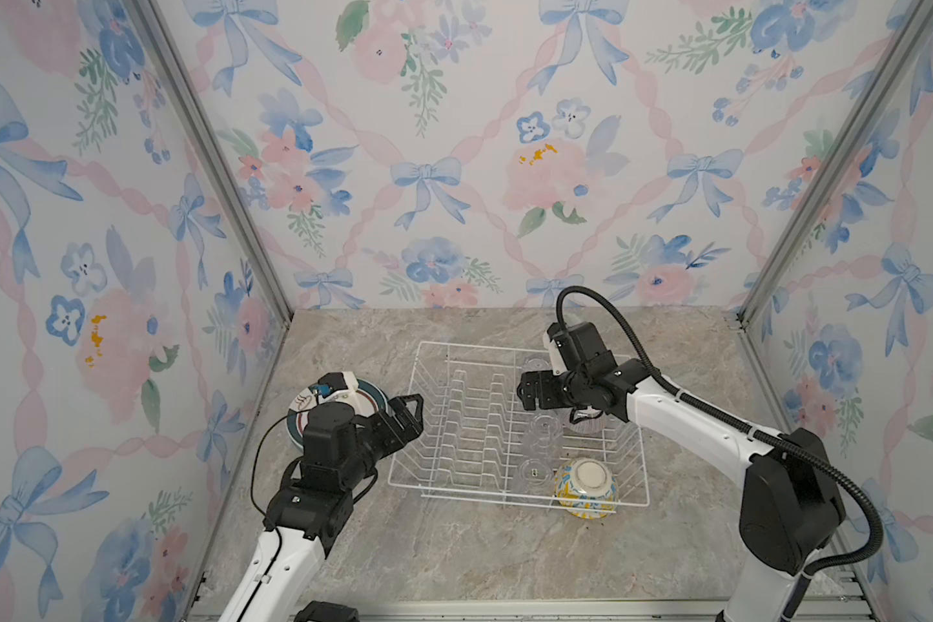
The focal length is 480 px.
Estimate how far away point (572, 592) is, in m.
0.82
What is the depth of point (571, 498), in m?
0.87
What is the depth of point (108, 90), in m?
0.68
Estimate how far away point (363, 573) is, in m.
0.84
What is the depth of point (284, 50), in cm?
80.2
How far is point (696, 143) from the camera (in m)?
0.93
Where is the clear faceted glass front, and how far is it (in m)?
(534, 474), 0.837 m
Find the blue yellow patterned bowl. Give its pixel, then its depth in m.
(587, 488), 0.859 m
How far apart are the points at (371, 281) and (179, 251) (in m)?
0.42
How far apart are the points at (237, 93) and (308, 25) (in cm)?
18.6
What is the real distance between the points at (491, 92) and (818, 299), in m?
0.79
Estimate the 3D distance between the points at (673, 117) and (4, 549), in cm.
115.3
